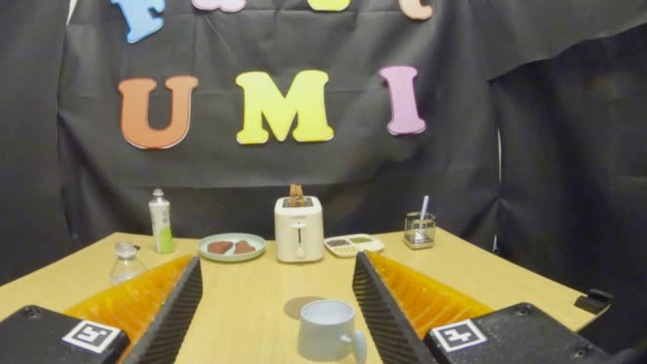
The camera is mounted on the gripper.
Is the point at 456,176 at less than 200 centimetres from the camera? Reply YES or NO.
YES.
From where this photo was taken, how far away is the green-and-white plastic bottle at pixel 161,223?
79.1 centimetres.
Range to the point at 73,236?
87.9 centimetres.
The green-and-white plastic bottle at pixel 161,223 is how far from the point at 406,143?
89.0 centimetres.
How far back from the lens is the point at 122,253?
33.7 centimetres.
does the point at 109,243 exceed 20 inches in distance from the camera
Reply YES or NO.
YES.
